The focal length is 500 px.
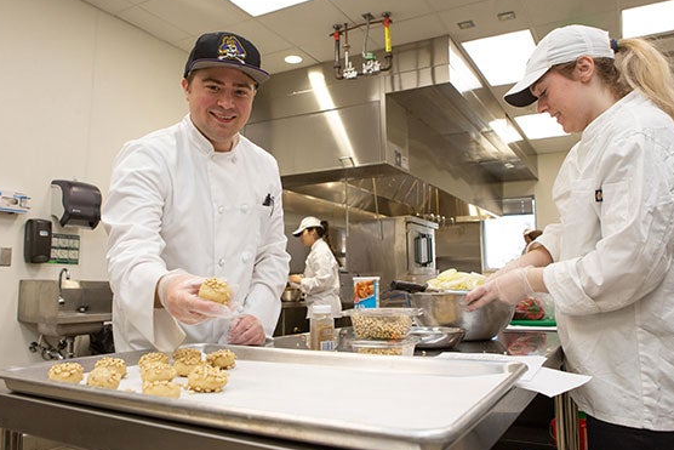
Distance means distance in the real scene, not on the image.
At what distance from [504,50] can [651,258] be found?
3977 millimetres

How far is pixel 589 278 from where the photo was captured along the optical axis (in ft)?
3.56

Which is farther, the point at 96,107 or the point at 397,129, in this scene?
the point at 397,129

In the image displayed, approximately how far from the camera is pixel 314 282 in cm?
475

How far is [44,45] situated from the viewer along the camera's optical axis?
3.54 metres

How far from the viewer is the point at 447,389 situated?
0.78 metres

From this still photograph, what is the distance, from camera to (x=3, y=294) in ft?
10.7

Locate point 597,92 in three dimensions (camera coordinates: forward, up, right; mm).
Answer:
(1301, 350, 689)

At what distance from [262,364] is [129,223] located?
52cm

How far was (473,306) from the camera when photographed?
1407mm

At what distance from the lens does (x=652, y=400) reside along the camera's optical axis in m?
1.06

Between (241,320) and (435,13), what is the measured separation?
11.3 feet

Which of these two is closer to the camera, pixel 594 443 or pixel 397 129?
pixel 594 443

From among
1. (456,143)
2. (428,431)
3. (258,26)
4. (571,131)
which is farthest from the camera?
(456,143)

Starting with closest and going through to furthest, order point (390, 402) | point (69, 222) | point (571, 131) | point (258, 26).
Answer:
point (390, 402) → point (571, 131) → point (69, 222) → point (258, 26)

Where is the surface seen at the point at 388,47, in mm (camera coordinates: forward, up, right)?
(4060, 1449, 423)

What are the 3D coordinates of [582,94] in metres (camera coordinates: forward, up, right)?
(1.31, 0.35, 0.65)

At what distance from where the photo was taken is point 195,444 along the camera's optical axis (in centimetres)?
58

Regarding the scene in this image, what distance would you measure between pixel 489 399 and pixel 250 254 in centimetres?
109

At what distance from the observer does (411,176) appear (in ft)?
16.4

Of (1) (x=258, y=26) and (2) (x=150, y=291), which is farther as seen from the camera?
(1) (x=258, y=26)

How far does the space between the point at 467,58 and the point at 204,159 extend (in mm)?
3811

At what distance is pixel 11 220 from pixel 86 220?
440mm
